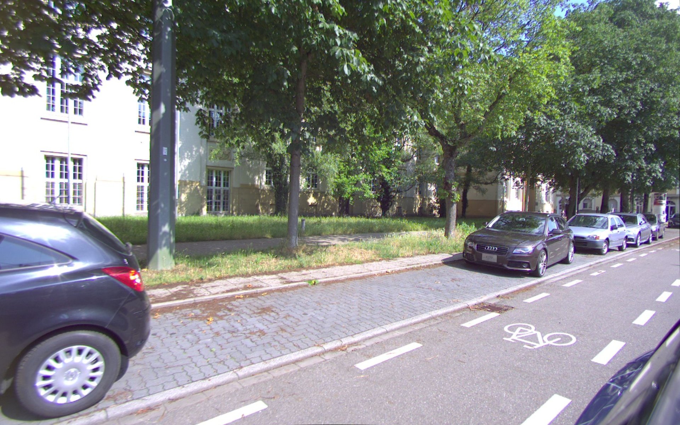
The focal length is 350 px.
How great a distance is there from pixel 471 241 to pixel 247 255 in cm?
552

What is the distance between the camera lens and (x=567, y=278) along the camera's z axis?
7.94 meters

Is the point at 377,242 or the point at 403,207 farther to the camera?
the point at 403,207

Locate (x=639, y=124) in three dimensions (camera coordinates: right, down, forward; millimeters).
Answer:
(17620, -4706, 20363)

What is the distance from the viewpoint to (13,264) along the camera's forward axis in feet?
9.37

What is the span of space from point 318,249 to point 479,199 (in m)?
38.1

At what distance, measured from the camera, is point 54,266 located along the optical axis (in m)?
2.46

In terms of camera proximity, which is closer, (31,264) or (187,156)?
(31,264)

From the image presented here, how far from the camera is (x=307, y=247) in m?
9.10

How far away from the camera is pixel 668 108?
17.7 metres

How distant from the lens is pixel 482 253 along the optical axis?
834 centimetres

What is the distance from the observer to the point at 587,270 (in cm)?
914

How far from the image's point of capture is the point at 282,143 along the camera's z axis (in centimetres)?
2119

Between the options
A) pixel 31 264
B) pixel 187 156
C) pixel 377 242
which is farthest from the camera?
pixel 187 156

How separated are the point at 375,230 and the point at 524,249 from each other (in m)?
8.47

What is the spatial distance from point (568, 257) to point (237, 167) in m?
21.3

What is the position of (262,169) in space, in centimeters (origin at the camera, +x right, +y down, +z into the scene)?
(-591, -309, 2871)

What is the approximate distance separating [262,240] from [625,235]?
44.1 feet

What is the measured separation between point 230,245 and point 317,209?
22069mm

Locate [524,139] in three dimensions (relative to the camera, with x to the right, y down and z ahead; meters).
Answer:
(10.67, -3.78, 19.84)

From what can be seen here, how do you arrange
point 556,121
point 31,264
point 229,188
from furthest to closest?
point 229,188 > point 556,121 > point 31,264

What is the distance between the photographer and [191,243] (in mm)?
10149

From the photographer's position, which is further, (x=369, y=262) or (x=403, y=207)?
(x=403, y=207)
